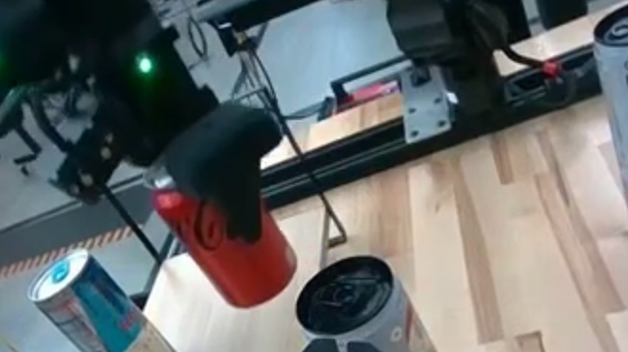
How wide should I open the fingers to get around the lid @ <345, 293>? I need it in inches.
Roughly 2.1 inches.
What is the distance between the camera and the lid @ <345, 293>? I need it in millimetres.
Roughly 319 millimetres.
